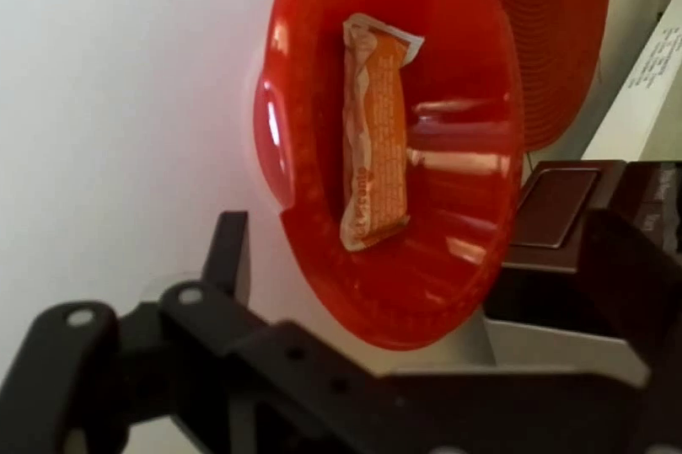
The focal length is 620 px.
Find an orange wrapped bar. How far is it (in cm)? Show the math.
Pixel: (382, 133)
Edge pixels: (379, 240), (383, 22)
Size in the image = √((383 - 379)² + (240 - 22)²) = 218 px
True size ≈ 8.5 cm
Distance = focal length · true size / size in the image = 620 · 8.5 / 218 = 24.2 cm
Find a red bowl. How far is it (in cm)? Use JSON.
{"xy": [461, 25], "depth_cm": 24.4}
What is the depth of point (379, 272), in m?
0.212
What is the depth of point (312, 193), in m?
0.159
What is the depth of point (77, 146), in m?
0.163
